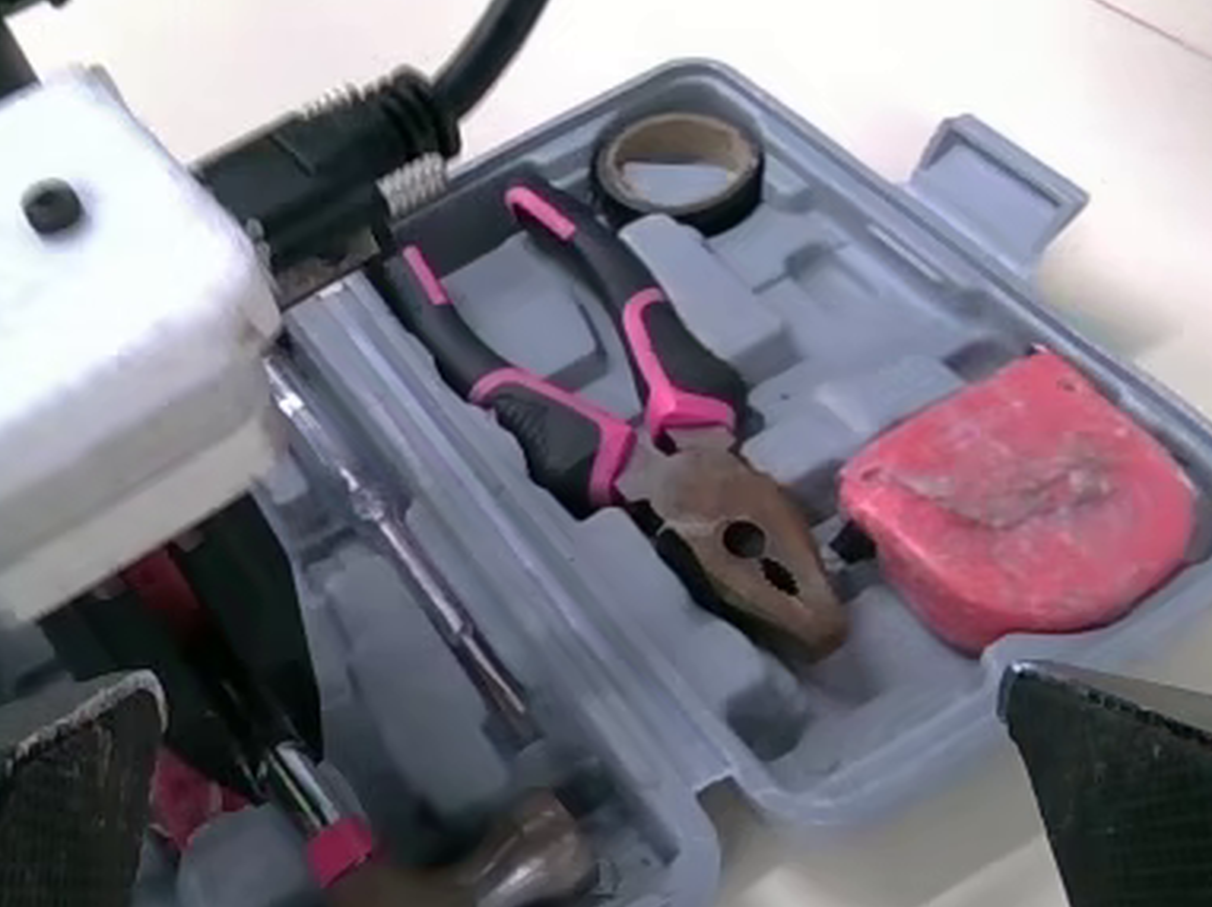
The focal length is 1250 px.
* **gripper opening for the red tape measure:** 0.058 metres.
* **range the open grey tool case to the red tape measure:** 0.066 metres.
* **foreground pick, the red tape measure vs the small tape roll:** The red tape measure.
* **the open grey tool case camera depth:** 0.282 metres.
